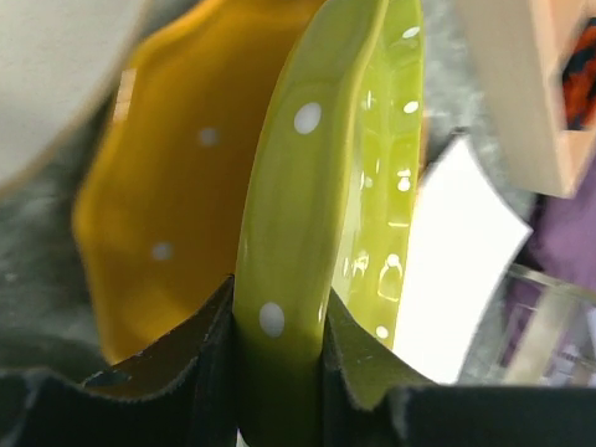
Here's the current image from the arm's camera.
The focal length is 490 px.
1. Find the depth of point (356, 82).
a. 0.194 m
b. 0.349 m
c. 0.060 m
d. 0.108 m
d
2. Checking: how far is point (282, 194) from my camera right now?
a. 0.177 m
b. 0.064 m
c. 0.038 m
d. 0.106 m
d
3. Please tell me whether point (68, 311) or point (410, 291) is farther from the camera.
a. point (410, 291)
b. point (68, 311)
a
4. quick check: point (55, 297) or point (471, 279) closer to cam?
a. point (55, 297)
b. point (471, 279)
a
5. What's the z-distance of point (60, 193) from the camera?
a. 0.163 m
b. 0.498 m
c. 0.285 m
a
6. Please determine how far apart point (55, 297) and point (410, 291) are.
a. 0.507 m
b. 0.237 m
b
